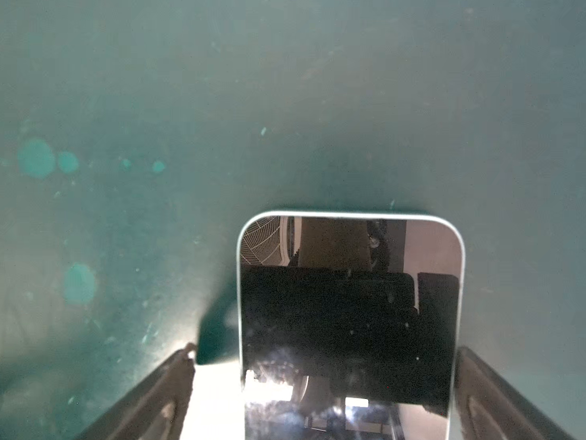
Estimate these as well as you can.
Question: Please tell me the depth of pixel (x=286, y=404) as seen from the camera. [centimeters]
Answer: 9.6

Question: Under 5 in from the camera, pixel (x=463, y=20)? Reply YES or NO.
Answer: YES

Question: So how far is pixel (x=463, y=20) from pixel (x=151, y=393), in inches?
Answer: 5.5

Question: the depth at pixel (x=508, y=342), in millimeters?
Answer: 89

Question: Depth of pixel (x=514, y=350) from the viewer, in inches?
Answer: 3.5

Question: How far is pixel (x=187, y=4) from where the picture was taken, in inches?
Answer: 3.5

